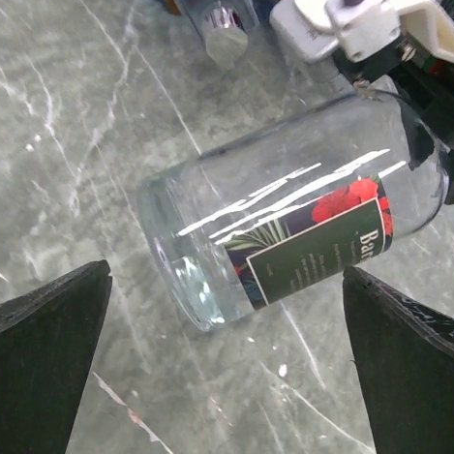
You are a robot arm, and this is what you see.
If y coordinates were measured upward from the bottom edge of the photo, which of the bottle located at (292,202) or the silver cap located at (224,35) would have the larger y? The silver cap.
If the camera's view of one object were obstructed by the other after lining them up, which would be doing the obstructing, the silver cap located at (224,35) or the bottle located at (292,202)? The bottle.
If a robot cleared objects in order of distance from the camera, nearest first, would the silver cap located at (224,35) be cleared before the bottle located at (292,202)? No.
